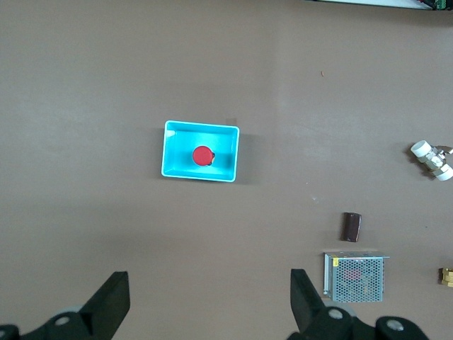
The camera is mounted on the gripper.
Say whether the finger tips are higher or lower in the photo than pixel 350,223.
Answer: Lower.
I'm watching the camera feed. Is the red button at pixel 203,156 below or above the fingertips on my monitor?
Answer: Above.
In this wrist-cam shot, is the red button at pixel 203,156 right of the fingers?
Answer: No.
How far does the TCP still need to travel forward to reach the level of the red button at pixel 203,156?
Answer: 37.6 centimeters.
